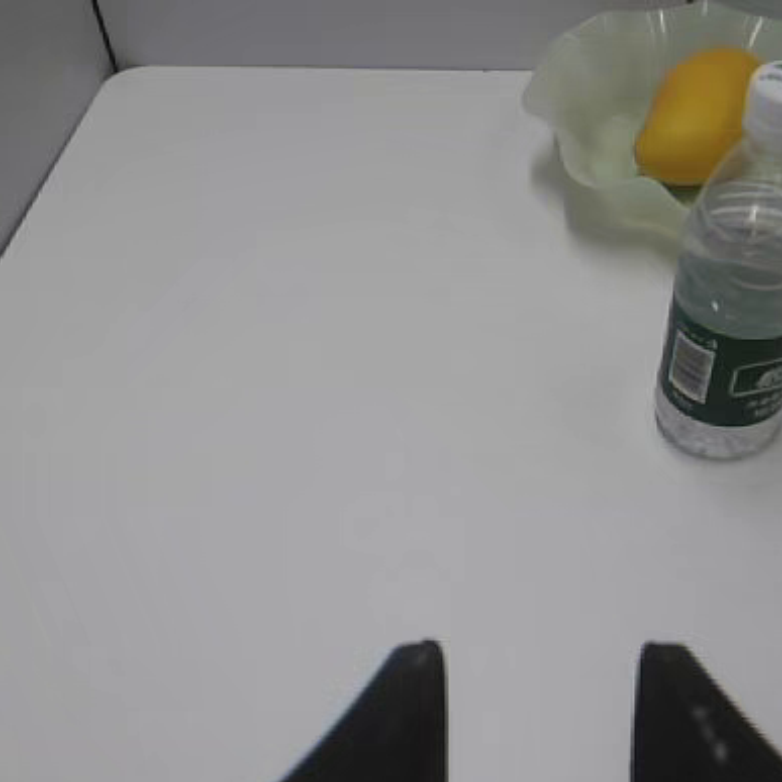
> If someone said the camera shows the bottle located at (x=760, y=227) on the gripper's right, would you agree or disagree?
agree
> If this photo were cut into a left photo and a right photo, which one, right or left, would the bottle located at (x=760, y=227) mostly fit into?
right
